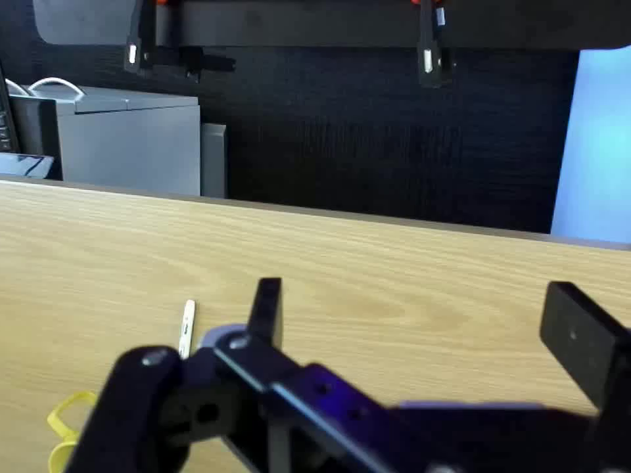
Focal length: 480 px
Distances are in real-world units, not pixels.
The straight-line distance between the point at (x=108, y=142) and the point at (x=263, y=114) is 44.3cm.
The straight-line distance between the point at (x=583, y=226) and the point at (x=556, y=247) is 54.0cm.
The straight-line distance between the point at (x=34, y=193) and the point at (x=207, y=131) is 77.0cm.
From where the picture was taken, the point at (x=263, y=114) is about 127.5cm away.
